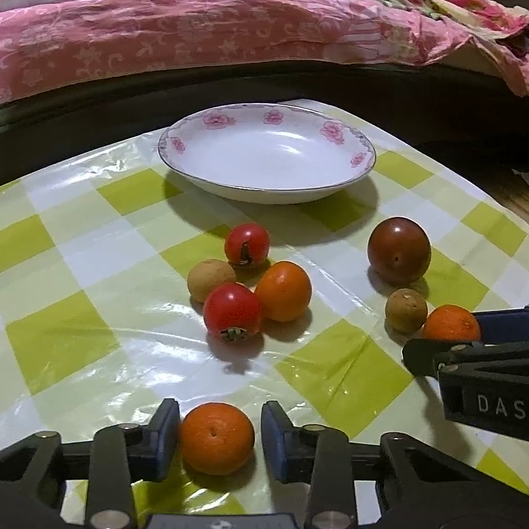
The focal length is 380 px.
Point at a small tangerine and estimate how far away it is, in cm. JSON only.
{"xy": [216, 438], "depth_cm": 13.9}
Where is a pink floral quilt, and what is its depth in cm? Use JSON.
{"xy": [141, 41], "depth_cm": 30.0}
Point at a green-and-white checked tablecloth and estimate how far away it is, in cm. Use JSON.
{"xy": [40, 284], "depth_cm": 22.7}
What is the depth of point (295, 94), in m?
0.41
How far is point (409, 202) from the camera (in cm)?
28.3
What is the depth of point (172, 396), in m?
0.18
